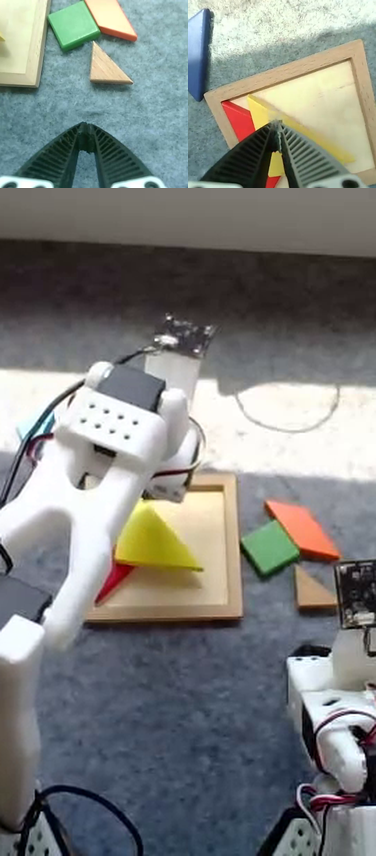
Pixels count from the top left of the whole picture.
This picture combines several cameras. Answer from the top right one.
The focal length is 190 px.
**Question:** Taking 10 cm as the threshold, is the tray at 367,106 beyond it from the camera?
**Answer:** Yes.

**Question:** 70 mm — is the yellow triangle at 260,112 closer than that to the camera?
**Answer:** No.

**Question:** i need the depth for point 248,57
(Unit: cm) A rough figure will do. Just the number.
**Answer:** 15

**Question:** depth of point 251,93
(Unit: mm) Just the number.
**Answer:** 159

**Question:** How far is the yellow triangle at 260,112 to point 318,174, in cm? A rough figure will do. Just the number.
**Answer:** 8

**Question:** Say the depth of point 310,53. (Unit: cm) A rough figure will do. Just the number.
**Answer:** 15

